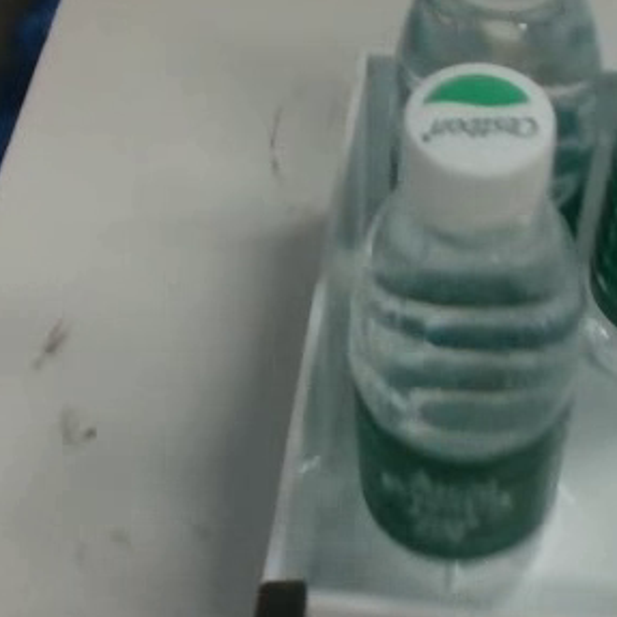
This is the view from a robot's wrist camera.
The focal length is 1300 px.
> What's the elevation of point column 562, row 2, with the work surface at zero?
It's 155 mm up.
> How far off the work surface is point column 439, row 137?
It's 187 mm up.
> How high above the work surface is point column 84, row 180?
Its height is 0 mm.
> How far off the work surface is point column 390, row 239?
Its height is 156 mm.
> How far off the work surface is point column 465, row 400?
Its height is 119 mm.
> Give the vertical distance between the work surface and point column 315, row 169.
It's 0 mm up.
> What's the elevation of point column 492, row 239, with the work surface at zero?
Its height is 165 mm.
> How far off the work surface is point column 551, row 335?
Its height is 133 mm.
